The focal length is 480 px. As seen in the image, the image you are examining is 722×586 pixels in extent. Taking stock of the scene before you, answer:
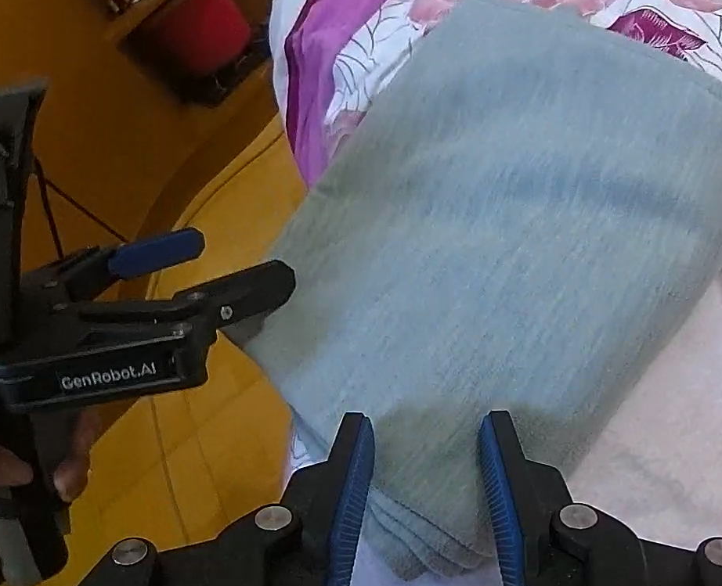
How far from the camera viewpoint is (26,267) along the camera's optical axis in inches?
31.09

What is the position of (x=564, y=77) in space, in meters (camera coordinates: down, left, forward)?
(-0.080, -0.072, 0.153)

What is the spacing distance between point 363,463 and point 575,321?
0.070m

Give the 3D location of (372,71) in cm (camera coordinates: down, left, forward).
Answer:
(-13.0, -0.4, 26.2)

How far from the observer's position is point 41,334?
0.470 ft

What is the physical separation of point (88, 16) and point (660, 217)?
3.763 ft

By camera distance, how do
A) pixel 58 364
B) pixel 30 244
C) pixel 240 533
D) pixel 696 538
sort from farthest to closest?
pixel 30 244, pixel 58 364, pixel 696 538, pixel 240 533

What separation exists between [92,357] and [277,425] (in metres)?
0.681

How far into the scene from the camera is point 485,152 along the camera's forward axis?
0.162 metres

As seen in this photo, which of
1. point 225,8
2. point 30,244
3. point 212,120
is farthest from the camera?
point 212,120

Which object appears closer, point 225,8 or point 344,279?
point 344,279

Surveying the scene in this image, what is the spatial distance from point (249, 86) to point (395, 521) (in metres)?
1.240

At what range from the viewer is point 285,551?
0.072 m

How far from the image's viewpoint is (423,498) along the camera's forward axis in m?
0.126

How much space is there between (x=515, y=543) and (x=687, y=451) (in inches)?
3.02

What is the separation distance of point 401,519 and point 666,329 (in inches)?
3.75

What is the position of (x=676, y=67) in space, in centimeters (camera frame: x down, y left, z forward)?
(-8.2, -10.9, 13.0)

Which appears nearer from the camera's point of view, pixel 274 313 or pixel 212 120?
pixel 274 313

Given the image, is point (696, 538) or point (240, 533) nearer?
point (240, 533)

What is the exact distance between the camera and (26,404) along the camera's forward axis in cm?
12.8

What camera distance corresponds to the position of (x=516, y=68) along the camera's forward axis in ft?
0.539

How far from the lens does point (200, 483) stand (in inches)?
32.51

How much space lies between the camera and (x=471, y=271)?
0.149 meters
